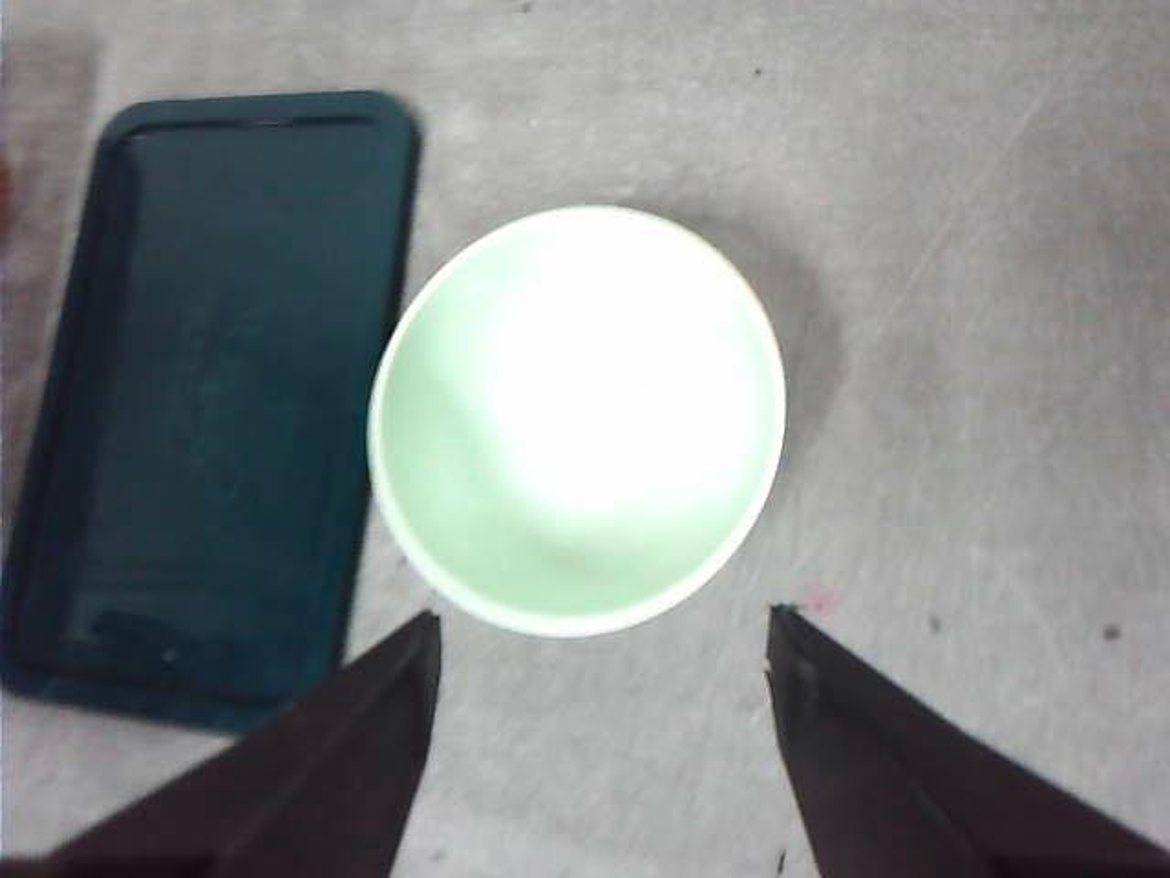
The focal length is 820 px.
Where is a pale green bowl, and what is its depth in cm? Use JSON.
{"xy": [578, 401], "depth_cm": 32.2}
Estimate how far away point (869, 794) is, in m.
0.087
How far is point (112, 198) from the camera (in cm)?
38.2
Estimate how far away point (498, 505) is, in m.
0.319
